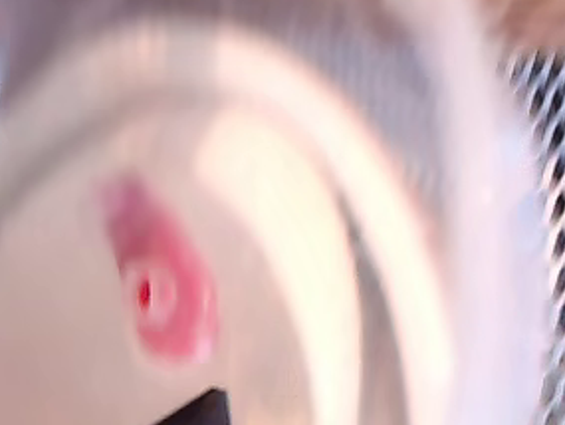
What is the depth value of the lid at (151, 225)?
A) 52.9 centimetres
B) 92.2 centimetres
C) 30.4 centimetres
C) 30.4 centimetres

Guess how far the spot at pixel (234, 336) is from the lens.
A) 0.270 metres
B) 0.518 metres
A) 0.270 metres

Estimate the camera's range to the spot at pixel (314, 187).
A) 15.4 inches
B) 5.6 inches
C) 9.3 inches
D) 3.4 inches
C) 9.3 inches

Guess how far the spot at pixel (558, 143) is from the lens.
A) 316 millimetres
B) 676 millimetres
A) 316 millimetres

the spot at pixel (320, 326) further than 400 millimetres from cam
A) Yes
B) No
B) No

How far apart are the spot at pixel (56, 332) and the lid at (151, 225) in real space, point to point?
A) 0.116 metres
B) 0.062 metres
B) 0.062 metres

